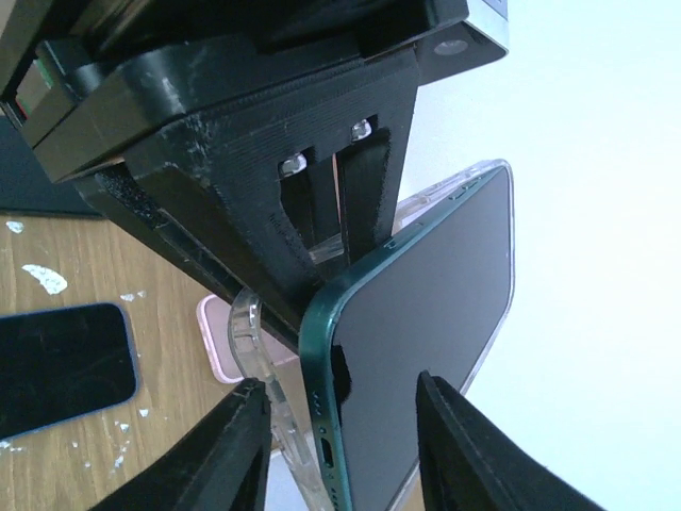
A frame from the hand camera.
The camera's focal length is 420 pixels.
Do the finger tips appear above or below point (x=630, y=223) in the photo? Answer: Below.
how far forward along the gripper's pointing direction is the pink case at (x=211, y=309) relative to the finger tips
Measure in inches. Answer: Approximately 8.8 inches.
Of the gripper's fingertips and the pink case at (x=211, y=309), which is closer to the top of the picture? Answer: The pink case at (x=211, y=309).
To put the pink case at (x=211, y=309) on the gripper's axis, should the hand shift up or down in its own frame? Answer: Down.
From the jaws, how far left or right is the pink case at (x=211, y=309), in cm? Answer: 11.1 centimetres left.
